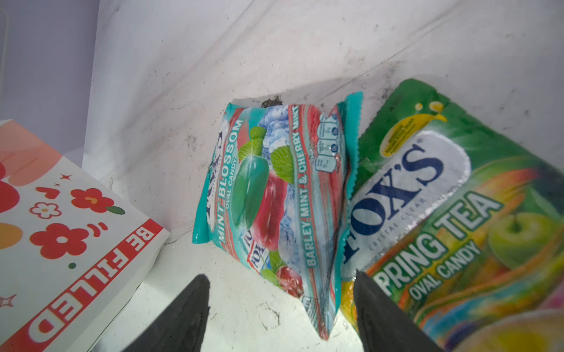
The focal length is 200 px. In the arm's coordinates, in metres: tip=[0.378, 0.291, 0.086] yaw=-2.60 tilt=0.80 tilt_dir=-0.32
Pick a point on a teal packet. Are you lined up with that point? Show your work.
Teal packet: at (269, 214)
Where the gripper would land if it went straight down: (297, 268)
Error right in the image ≈ -0.019 m
Error up in the image ≈ 0.028 m
Image right, in the arm's axes = (cos(yaw), sin(yaw)) = (cos(-2.60), sin(-2.60)) = (-0.857, -0.516)
Image up, in the arm's axes = (-sin(yaw), cos(yaw)) = (0.516, -0.857)
Move = error right × image right + error up × image up = -0.019 × (-0.857, -0.516) + 0.028 × (0.516, -0.857) = (0.031, -0.014) m
Goal = tip + move = (0.378, 0.291) + (0.031, -0.014) = (0.409, 0.277) m
Length of the move = √(0.031² + (-0.014)²) = 0.034 m
Lined up (within 0.02 m)? 0.034 ≥ 0.02, so no
